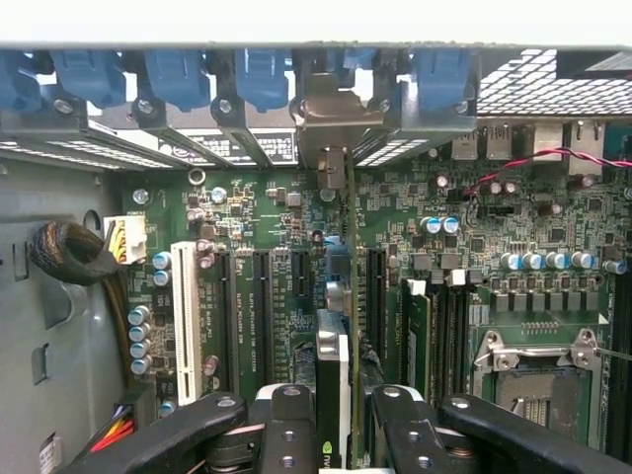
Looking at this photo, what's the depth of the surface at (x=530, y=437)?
Maybe 8.2 centimeters.
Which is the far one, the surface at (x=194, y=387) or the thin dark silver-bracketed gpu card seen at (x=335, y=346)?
The surface at (x=194, y=387) lies farther out.
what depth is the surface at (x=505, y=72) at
About 11.7 centimeters.
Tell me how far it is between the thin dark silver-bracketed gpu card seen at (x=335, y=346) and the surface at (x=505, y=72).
That's roughly 10.3 centimeters.
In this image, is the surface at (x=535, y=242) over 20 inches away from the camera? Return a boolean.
False
